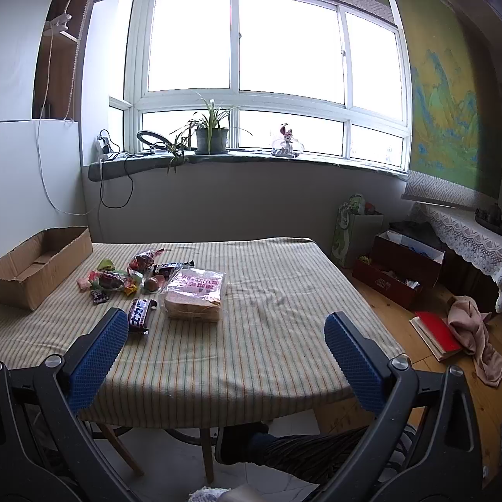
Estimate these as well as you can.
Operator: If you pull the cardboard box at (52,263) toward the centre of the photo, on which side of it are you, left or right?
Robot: Right
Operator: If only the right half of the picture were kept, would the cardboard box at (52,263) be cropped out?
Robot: Yes
